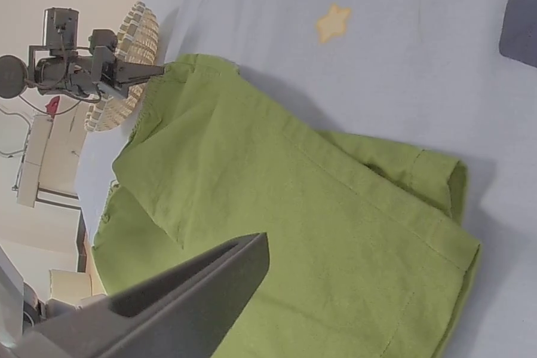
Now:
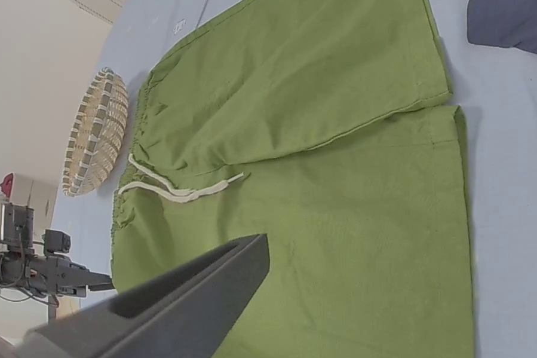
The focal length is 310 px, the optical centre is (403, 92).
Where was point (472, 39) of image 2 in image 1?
[505, 50]
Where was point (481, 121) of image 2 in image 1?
[494, 177]
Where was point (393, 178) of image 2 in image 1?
[361, 226]
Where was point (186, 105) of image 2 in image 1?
[190, 66]
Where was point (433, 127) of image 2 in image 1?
[423, 174]
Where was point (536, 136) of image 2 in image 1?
out of view
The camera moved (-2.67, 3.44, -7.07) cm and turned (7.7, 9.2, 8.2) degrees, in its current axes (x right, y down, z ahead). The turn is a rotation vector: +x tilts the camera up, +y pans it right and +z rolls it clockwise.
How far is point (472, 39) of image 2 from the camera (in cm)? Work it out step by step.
Match in image 1: (505, 50)
Lens distortion: small
With the camera's turn undone = (505, 50) rotated by (-7.7, -9.2, -8.2) degrees = (448, 83)
Parallax in y = 83 - 39 = 44 px
Pixels from centre = 83 - 92 = -9 px
Depth = (focal length * move down - pixels from centre * move ahead) / parallax = (310 * 3.44 - (-9) * (-7.07)) / 44 = (1066.4 - 63.63) / 44 = 1002.77 / 44 = 22.8 cm
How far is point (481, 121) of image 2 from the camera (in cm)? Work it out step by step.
Match in image 1: (494, 177)
Lens distortion: small
With the camera's turn undone = (494, 177) rotated by (-7.7, -9.2, -8.2) degrees = (459, 209)
Parallax in y = 209 - 121 = 88 px
Pixels from centre = 209 - 92 = 117 px
Depth = (focal length * move down - pixels from centre * move ahead) / parallax = (310 * 3.44 - 117 * (-7.07)) / 88 = (1066.4 - (-827.19)) / 88 = 1893.59 / 88 = 21.5 cm
